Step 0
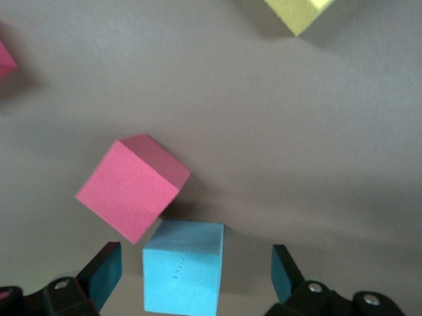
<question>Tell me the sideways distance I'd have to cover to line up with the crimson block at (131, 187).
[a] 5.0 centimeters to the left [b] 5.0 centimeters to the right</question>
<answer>a</answer>
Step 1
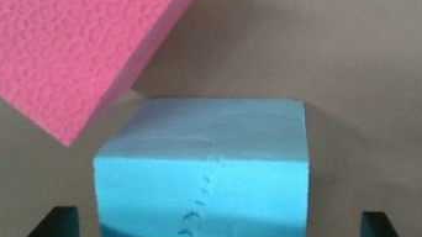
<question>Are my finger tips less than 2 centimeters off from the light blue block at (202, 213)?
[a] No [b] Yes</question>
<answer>a</answer>
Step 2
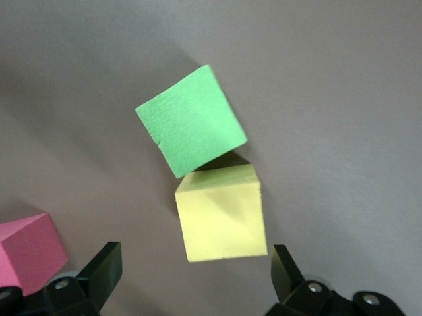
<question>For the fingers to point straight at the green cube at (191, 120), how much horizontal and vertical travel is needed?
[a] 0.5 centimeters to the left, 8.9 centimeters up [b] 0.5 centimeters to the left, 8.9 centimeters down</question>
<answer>a</answer>
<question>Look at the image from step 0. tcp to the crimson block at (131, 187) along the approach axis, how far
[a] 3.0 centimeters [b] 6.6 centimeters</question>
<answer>a</answer>
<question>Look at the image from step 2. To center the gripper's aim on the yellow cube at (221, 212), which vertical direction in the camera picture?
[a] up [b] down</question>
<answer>a</answer>
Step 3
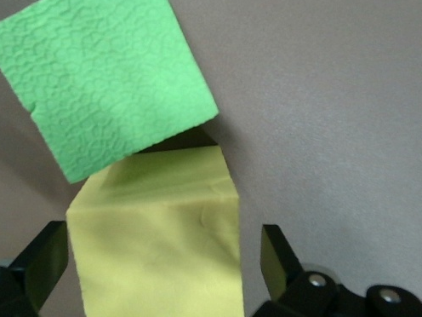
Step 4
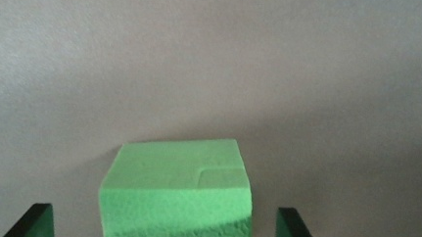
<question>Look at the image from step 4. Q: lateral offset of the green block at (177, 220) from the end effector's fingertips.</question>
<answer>0.6 centimeters to the right.</answer>
